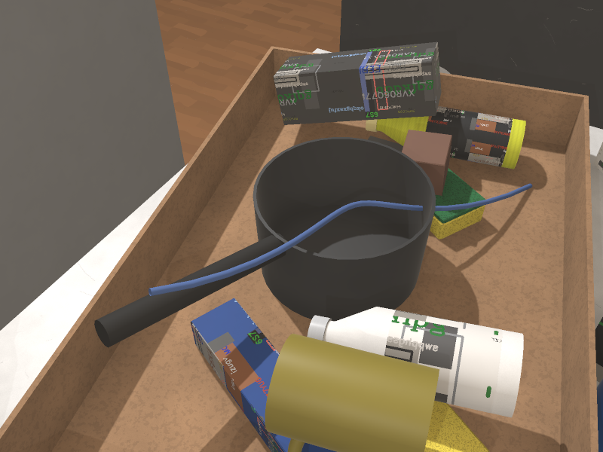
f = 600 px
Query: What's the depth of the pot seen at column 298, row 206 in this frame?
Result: 67 centimetres
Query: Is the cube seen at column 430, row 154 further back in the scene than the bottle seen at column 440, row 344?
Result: yes
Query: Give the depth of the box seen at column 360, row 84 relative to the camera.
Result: 70 centimetres
